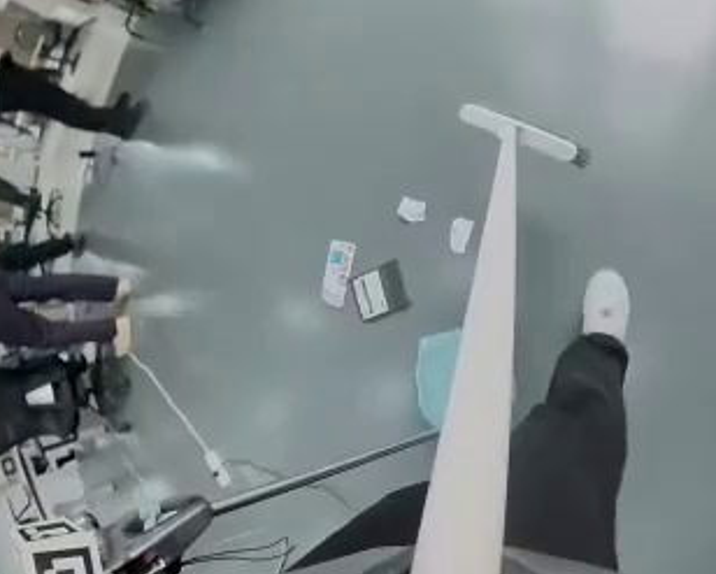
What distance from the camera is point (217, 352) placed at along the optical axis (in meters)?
1.528

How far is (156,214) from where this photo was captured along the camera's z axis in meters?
1.819

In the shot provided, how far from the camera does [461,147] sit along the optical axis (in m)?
0.924

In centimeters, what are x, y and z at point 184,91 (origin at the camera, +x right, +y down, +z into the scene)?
(-87.8, -98.4, 170.7)

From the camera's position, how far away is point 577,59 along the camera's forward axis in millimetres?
753

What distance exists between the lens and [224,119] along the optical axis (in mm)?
1502

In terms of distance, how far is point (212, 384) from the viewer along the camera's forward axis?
156.4 cm

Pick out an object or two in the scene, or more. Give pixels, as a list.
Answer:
- white broom handle (461, 493)

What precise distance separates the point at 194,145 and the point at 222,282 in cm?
67.5

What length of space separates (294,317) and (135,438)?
1837mm

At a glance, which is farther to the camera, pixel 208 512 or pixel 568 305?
pixel 568 305

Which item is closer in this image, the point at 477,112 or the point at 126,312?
the point at 477,112

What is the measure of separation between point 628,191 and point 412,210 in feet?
1.858

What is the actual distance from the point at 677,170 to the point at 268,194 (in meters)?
1.260

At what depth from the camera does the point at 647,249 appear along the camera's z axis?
654 mm

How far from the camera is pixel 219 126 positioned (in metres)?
1.516

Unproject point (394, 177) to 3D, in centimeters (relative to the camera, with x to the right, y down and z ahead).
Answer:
(9.7, -32.0, 103.9)
